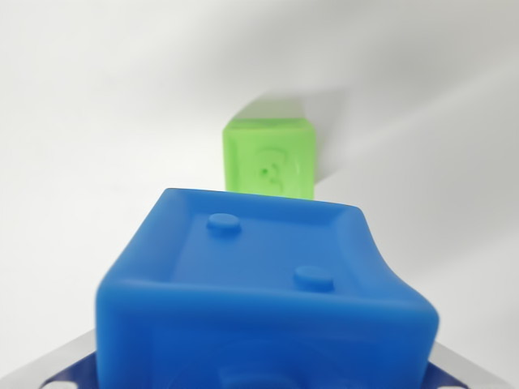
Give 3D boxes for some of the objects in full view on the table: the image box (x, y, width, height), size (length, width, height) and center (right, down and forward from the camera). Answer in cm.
green block: [223, 118, 92, 81]; [5.3, 4.4, 5.2]; [0.6, -2.7, 26.7] cm

